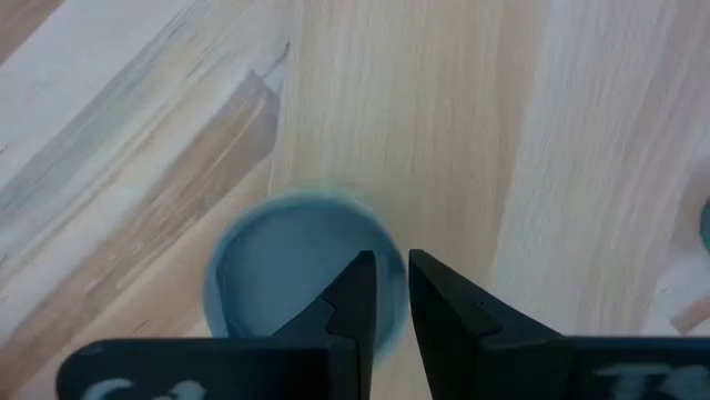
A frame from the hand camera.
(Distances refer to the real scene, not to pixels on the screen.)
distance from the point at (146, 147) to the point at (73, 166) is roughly 4.4cm
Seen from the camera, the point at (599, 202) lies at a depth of 17.2cm.
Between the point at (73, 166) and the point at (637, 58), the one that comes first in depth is the point at (637, 58).
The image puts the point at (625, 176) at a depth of 17.1cm.
